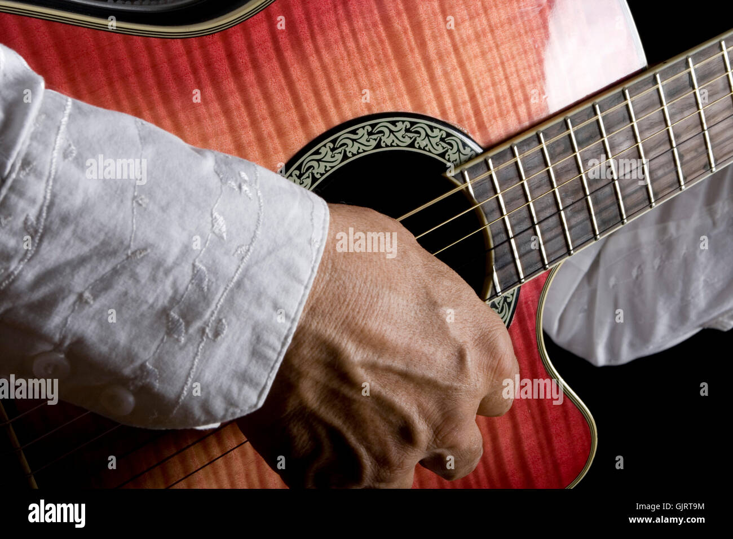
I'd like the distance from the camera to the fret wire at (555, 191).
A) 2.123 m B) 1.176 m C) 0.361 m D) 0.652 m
C)
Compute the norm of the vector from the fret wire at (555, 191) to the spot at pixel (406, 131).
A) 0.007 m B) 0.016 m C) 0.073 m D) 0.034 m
C)
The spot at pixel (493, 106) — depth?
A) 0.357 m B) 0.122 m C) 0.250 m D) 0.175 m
A)
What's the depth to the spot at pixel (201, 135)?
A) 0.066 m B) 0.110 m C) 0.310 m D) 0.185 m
C)
